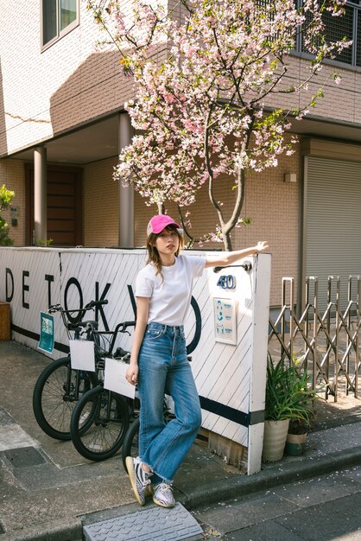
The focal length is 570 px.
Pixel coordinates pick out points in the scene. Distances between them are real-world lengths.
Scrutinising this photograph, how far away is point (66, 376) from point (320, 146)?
8934 mm

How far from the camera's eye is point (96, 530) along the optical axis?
356 centimetres

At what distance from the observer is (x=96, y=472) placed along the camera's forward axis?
441 centimetres

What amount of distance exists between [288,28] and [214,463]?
20.0ft

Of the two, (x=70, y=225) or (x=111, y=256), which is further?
(x=70, y=225)

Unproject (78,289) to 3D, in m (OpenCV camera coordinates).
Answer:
(-1.30, 0.25, 7.21)

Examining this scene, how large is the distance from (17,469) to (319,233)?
31.4 ft

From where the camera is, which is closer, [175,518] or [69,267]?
[175,518]

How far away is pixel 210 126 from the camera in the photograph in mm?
6855

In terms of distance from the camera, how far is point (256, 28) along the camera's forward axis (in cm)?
627

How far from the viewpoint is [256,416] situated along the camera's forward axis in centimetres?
438

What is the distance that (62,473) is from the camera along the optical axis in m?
4.38

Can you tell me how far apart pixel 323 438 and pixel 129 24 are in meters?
7.03

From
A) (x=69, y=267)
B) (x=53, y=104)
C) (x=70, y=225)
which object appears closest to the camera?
(x=69, y=267)

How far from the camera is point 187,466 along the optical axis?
4.54 meters

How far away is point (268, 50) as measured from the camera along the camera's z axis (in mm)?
6402

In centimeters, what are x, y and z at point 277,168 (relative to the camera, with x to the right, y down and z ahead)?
(200, -211, 1173)

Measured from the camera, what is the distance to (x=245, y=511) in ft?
13.1

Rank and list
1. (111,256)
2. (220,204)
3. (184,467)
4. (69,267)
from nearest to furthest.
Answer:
1. (184,467)
2. (111,256)
3. (69,267)
4. (220,204)

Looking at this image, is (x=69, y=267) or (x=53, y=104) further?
(x=53, y=104)

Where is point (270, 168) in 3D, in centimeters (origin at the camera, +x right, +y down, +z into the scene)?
(185, -210, 1167)

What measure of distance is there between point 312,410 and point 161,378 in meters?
1.87

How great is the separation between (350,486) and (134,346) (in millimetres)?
2084
